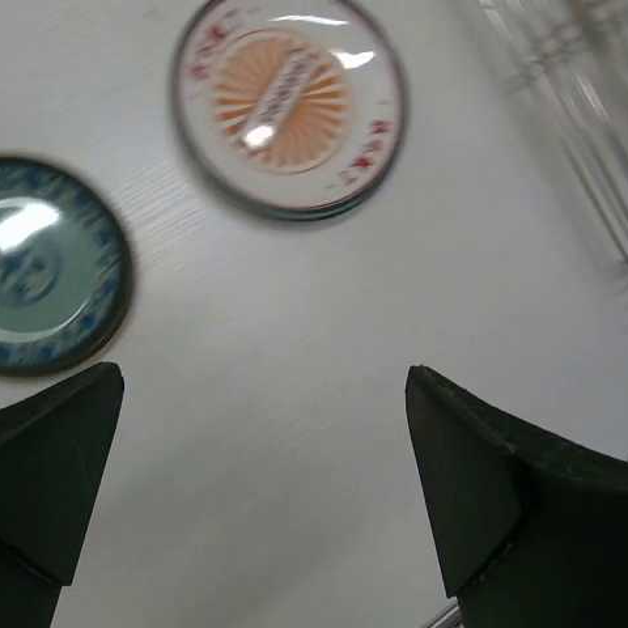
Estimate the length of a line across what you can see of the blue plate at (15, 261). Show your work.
Physical size ≈ 14.9 cm
Edges: (13, 158), (13, 374)
Size in the image = 374 − 158 = 216 px
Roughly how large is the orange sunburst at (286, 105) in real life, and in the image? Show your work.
Physical size ≈ 10.4 cm
Edges: (220, 72), (344, 134)
Size in the image = √((344 − 220)² + (134 − 72)²) = 139 px
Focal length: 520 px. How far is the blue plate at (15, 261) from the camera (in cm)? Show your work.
Distance = focal length × physical size ÷ size in the image = 520 × 14.9 ÷ 216 = 35.9 cm
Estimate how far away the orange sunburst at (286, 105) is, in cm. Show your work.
Distance = focal length × physical size ÷ size in the image = 520 × 10.4 ÷ 139 = 38.9 cm
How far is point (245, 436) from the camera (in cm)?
39.4
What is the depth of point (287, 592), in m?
0.398
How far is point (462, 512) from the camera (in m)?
0.103
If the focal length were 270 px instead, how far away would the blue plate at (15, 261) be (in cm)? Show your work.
Distance = focal length × physical size ÷ size in the image = 270 × 14.9 ÷ 216 = 18.6 cm
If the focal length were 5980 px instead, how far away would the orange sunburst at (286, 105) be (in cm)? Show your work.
Distance = focal length × physical size ÷ size in the image = 5980 × 10.4 ÷ 139 = 447.4 cm
